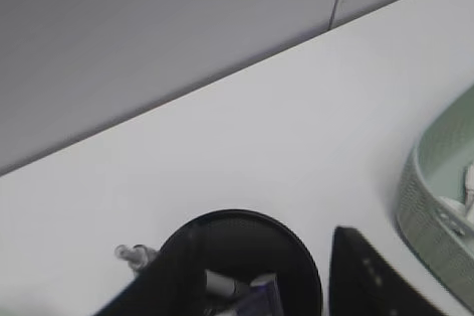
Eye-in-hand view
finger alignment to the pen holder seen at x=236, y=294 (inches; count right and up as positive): [-0.5, -3.4]
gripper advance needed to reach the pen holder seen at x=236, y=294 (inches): 3.6
